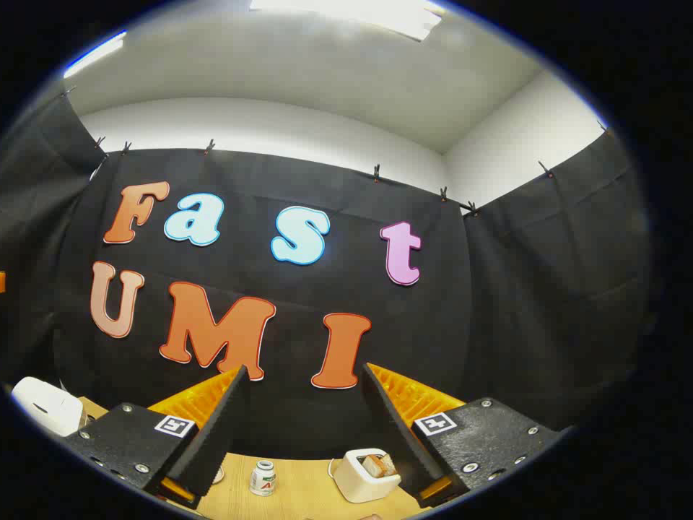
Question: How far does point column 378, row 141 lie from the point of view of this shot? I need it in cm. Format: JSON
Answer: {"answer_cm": 206.2}

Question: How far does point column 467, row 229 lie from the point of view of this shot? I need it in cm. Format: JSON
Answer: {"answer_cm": 104.0}

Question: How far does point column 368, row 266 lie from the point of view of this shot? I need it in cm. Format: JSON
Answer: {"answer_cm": 80.7}

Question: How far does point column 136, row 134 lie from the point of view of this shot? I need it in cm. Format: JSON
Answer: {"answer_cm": 112.1}

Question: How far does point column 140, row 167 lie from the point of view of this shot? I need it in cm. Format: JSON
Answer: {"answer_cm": 66.4}

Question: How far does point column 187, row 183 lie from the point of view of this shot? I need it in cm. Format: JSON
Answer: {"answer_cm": 71.3}

